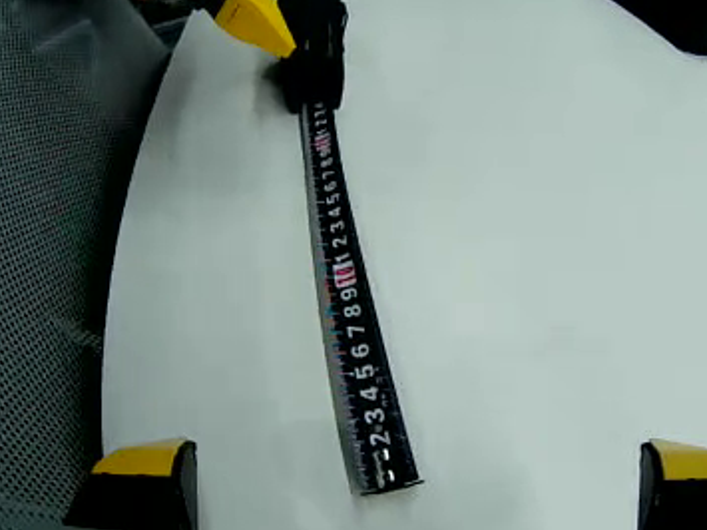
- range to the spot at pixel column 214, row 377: 19 centimeters
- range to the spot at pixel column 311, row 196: 24 centimeters
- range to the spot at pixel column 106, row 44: 28 centimeters
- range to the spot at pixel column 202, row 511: 16 centimeters
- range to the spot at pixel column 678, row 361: 17 centimeters
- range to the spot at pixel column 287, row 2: 24 centimeters
